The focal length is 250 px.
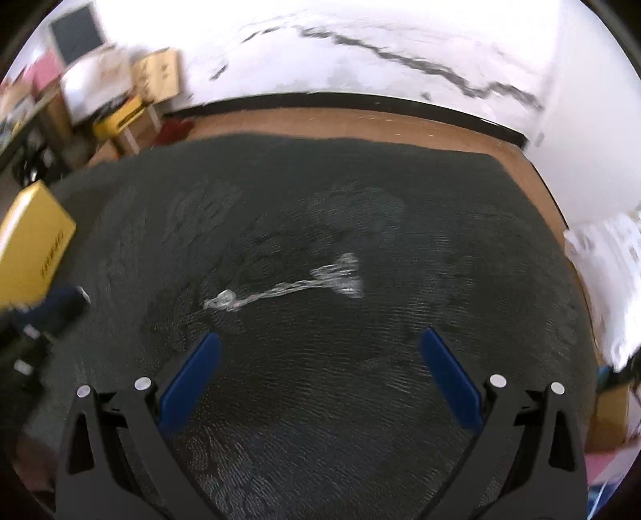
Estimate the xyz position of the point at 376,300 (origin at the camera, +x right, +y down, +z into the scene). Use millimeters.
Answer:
(41, 28, 179)

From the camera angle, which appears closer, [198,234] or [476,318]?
[476,318]

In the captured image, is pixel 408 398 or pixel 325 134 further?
pixel 325 134

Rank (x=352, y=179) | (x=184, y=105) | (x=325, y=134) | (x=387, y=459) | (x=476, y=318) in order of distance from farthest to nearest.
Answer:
(x=184, y=105) > (x=325, y=134) > (x=352, y=179) > (x=476, y=318) > (x=387, y=459)

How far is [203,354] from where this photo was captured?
0.092 metres

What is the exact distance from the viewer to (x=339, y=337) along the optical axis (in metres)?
0.165

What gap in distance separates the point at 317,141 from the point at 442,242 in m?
0.200

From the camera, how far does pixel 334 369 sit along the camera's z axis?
0.154 metres

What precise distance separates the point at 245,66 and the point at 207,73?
0.266m

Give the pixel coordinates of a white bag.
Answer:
(609,280)

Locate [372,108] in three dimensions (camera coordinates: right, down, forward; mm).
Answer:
(299, -904, 1220)

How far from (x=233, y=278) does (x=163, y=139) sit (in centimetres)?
149.7

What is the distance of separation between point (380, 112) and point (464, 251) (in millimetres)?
1372

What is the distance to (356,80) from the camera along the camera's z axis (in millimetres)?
1090

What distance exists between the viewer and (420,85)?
103.3cm

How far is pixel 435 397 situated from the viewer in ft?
0.453

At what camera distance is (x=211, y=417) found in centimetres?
13.5

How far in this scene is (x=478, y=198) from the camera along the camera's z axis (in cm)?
23.5
